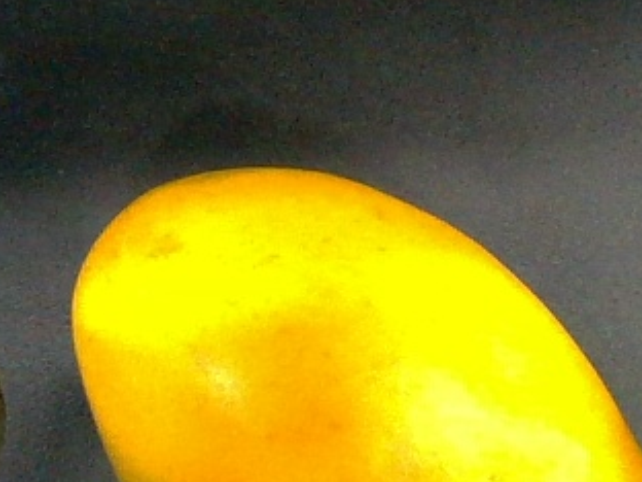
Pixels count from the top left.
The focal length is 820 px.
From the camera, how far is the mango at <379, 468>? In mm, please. 82 mm
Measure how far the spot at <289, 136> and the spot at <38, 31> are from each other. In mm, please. 48 mm
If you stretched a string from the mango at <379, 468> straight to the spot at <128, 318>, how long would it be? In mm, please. 32 mm
